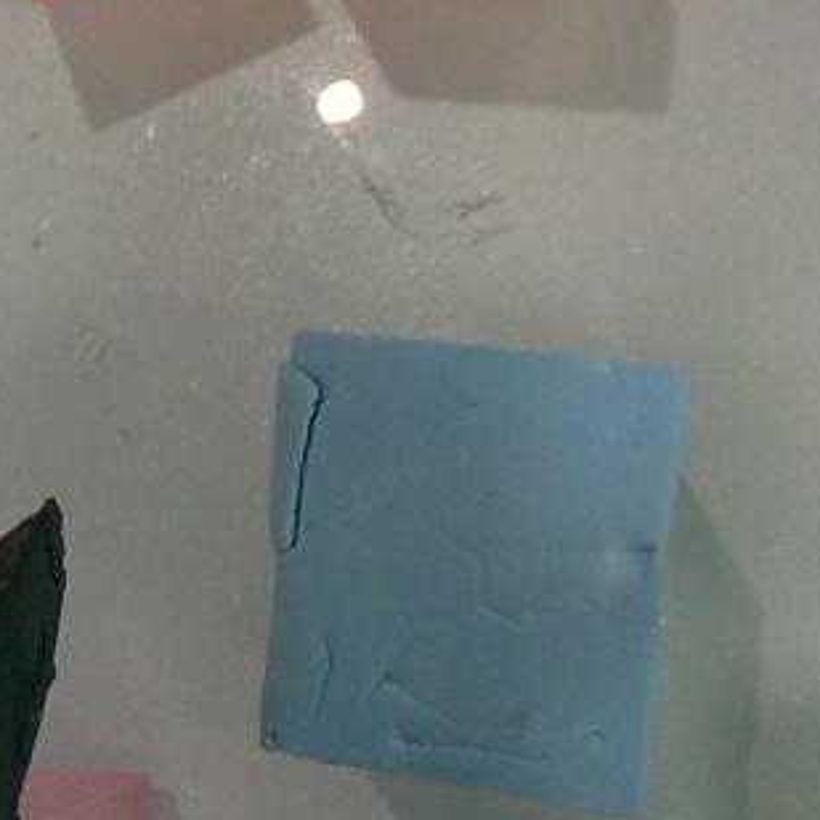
How wide do my fingers need to spread to hold the blue foam cube at (468, 494) in metres? -> 0.052 meters
For this image, determine the depth of the blue foam cube at (468, 494). Measure in metres. -> 0.146 meters
